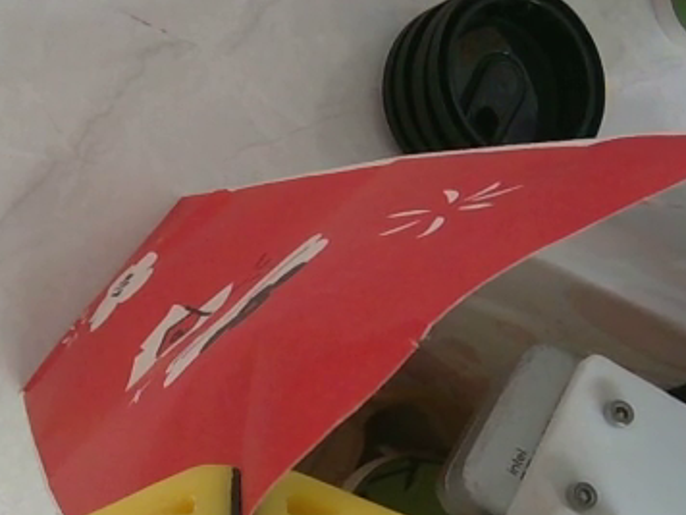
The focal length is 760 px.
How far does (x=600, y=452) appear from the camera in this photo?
0.162m

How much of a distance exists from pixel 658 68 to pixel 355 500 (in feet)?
1.470

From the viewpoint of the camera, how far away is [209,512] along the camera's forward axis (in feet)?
0.252

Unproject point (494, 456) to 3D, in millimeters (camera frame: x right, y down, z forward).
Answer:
(31, 41, 164)

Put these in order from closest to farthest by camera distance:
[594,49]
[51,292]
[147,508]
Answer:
[147,508], [51,292], [594,49]

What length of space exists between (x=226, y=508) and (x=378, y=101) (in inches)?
12.64

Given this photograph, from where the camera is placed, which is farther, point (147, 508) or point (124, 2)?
point (124, 2)

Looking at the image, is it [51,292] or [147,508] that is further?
[51,292]

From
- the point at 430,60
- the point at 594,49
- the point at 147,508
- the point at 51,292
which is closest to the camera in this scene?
the point at 147,508

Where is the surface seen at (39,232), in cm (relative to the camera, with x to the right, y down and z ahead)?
(-12.7, -1.0, 30.4)

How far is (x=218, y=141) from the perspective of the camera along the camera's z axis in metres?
0.341

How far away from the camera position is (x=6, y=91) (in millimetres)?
298

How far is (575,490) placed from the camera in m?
0.162

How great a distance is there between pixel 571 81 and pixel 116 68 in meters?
0.209

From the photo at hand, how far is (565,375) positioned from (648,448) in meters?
0.021

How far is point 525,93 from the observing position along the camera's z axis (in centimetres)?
36.6

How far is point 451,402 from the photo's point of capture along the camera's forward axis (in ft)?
1.050

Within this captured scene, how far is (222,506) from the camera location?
0.078m

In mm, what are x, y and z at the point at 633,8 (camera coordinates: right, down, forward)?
(167, -145, 459)

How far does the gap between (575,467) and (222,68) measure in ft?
0.804

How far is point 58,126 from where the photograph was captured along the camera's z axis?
12.12 inches

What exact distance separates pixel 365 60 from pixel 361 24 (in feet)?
0.061
